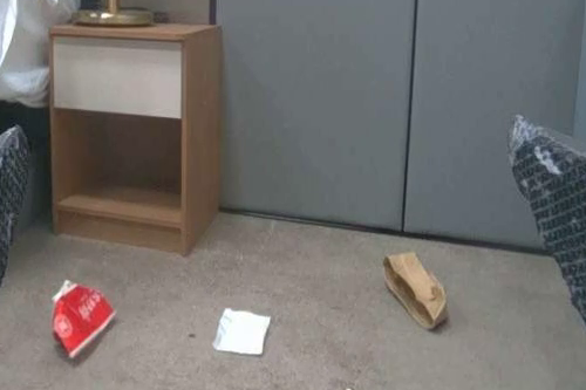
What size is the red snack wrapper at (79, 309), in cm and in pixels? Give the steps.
True size: about 11.0 cm
Edges: (55, 334), (98, 291)
Size in pixels = sqrt((98 - 55)^2 + (334 - 291)^2) = 61 px
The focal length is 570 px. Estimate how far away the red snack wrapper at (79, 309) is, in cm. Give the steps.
Distance = focal length * true size / size in pixels = 570 * 11.0 / 61 = 102.8 cm
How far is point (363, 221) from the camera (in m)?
1.413
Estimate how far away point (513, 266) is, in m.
1.263
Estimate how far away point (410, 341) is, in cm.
100.2
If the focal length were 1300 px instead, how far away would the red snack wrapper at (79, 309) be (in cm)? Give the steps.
Distance = focal length * true size / size in pixels = 1300 * 11.0 / 61 = 234.4 cm
